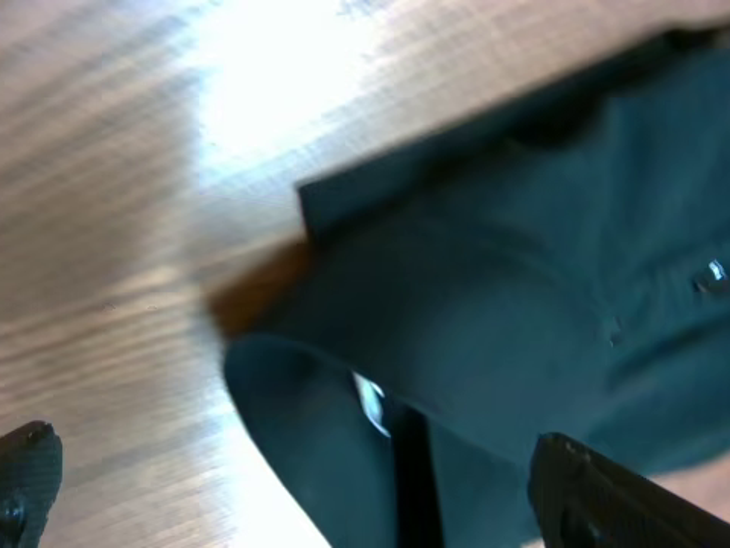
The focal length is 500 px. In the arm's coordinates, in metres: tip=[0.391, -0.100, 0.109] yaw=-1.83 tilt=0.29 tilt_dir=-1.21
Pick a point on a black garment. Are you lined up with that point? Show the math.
Black garment: pixel (578, 227)
Spot straight below the gripper: (229, 276)
Gap right in the image ≈ 0.154 m
Gap up in the image ≈ 0.018 m
Image right, in the arm's axes = (cos(yaw), sin(yaw)) = (cos(-1.83), sin(-1.83)) = (-0.256, -0.967)
Image up, in the arm's axes = (-sin(yaw), cos(yaw)) = (0.967, -0.256)
Move = gap right × image right + gap up × image up = 0.154 × (-0.256, -0.967) + 0.018 × (0.967, -0.256) = (-0.022, -0.154) m
New position = tip + move = (0.391, -0.100) + (-0.022, -0.154) = (0.369, -0.254) m
Length of the move = √((-0.022)² + (-0.154)²) = 0.156 m
Lined up (within 0.02 m)? 0.156 ≥ 0.02, so no
